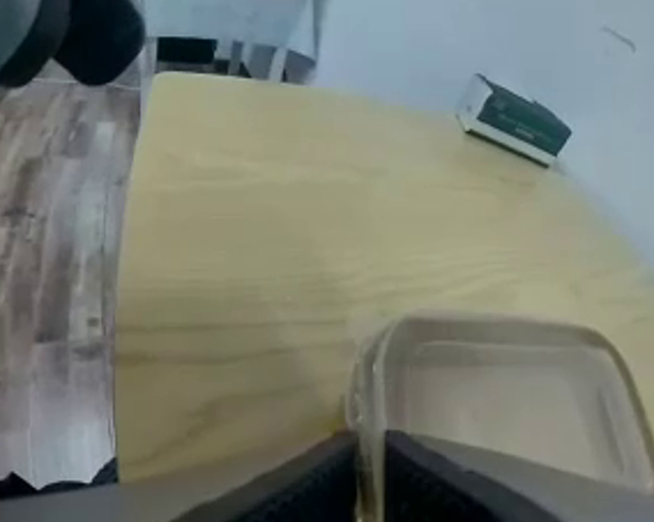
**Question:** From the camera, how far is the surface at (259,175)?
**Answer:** About 26.4 cm

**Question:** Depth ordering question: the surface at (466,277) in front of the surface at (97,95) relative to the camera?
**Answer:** Yes

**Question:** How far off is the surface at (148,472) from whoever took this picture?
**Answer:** About 12.0 cm

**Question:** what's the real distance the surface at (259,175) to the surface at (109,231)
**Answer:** About 104.0 cm

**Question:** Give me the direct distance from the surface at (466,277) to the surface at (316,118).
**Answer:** About 22.9 cm

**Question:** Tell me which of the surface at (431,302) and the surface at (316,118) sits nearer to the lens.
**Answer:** The surface at (431,302)

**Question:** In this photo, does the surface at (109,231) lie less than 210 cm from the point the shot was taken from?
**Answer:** Yes

